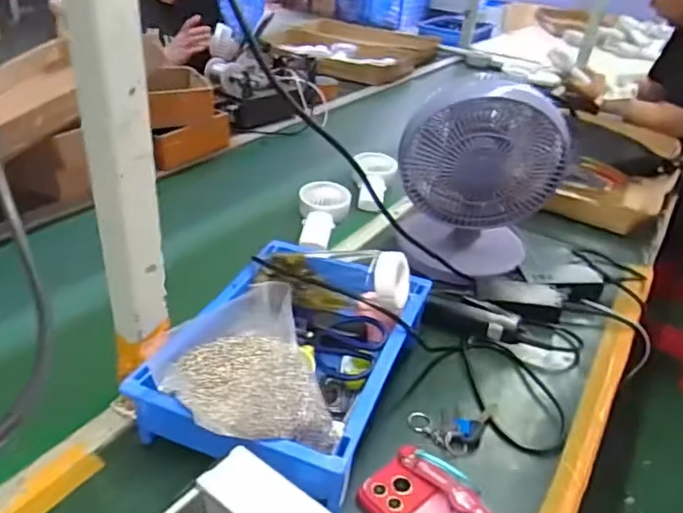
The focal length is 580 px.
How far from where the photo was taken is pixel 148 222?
0.51 metres

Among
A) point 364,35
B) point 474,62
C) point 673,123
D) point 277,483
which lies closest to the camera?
point 277,483

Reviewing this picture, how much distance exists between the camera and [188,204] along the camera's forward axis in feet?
3.37

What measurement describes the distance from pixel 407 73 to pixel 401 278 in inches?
51.33

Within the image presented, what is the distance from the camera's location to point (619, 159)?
1215 mm

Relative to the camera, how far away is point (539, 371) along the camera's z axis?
69.5 cm

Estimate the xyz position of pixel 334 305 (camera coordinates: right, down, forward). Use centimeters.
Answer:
(-0.8, 5.8, 67.6)

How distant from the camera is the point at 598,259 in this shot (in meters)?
0.93

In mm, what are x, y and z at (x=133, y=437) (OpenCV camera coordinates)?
(-206, 179, 562)

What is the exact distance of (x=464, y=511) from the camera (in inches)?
20.08

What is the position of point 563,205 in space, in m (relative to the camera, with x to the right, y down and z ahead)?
(0.390, -0.089, 1.036)

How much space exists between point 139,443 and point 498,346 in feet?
1.40

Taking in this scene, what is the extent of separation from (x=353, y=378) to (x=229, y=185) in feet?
1.99

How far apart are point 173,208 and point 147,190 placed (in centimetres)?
53.2

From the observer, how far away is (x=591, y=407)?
2.154 feet

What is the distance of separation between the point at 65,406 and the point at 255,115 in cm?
79.8

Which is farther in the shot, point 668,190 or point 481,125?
point 668,190

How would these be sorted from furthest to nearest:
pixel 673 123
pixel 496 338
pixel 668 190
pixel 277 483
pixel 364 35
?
pixel 364 35, pixel 673 123, pixel 668 190, pixel 496 338, pixel 277 483

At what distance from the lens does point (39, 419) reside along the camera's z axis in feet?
2.30

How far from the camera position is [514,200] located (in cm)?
81.2

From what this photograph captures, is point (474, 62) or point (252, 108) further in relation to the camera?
point (474, 62)

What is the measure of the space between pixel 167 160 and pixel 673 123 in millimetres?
1245

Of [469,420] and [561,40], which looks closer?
[469,420]
